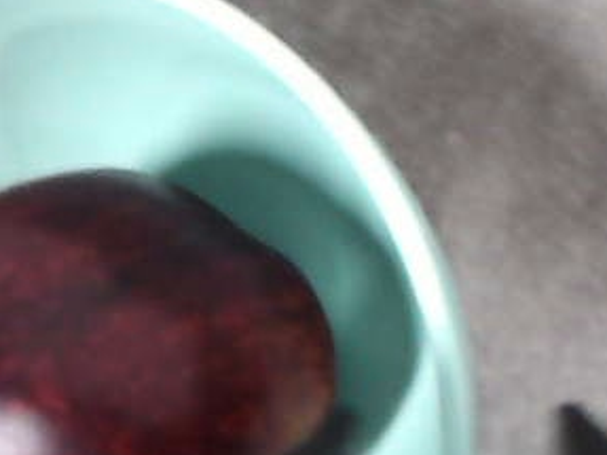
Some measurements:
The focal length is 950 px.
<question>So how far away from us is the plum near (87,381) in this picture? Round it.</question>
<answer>Roughly 0.11 m from the viewpoint.</answer>
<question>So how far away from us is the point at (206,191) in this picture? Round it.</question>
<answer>Roughly 0.16 m from the viewpoint.</answer>
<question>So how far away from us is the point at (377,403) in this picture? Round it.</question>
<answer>Roughly 0.15 m from the viewpoint.</answer>
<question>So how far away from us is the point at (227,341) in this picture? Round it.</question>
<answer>Roughly 0.12 m from the viewpoint.</answer>
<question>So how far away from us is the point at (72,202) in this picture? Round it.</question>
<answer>Roughly 0.13 m from the viewpoint.</answer>
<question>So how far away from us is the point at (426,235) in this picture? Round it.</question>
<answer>Roughly 0.10 m from the viewpoint.</answer>
